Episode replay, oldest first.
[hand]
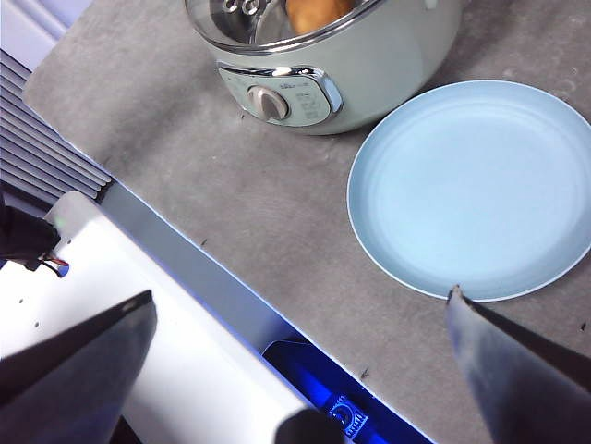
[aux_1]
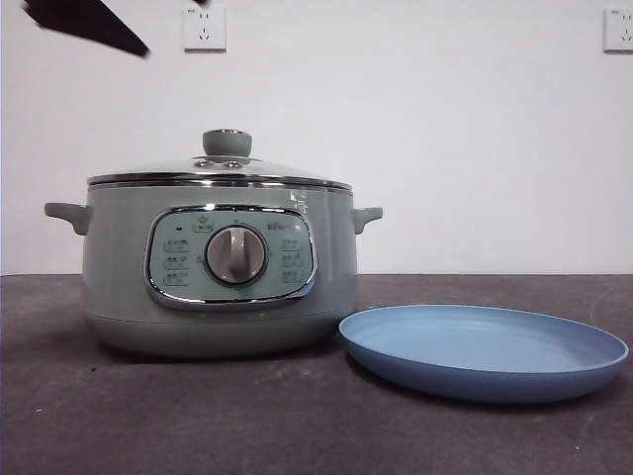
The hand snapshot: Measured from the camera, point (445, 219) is 35.7 cm away.
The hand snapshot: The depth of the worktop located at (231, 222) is 45.0 cm.
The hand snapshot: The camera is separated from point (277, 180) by 44.8 cm.
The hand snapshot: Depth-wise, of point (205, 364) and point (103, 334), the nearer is point (103, 334).
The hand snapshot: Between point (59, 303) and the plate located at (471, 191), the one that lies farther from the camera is point (59, 303).
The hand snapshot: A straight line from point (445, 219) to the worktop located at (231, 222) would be 22.0 cm long.
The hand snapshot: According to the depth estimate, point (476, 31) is 42.6 cm from the camera.
